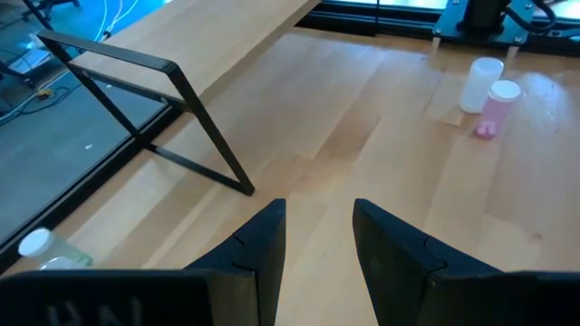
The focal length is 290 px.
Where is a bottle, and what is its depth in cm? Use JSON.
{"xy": [43, 247], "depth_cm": 27.1}
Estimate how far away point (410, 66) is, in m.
0.45
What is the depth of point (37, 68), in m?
2.46
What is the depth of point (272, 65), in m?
0.52
